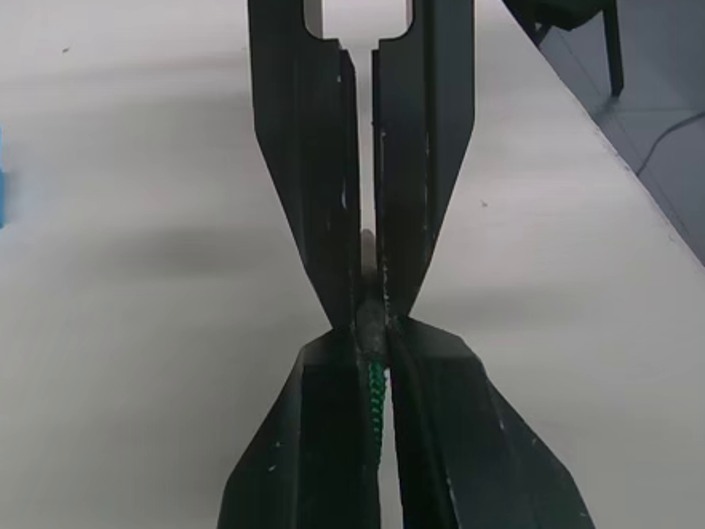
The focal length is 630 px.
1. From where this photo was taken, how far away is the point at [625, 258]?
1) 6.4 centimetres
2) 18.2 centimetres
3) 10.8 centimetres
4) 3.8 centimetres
2
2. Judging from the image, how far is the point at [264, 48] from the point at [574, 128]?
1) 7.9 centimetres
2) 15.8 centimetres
2
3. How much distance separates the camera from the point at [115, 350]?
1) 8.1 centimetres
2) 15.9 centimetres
2
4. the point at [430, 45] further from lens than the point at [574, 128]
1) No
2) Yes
1
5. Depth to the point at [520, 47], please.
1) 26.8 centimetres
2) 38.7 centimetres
1
